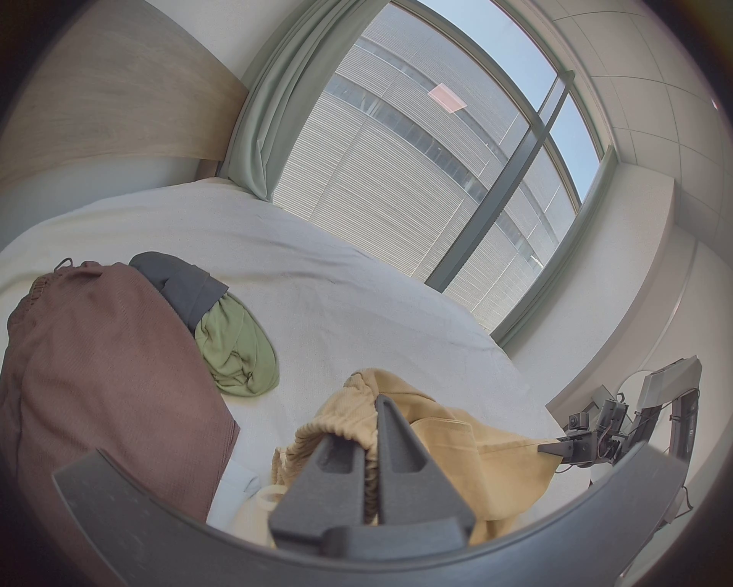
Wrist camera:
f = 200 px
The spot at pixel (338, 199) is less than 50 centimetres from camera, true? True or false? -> false
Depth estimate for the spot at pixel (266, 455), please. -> The depth is 0.156 metres.
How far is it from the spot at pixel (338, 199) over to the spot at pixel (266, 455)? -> Approximately 1.201 metres.
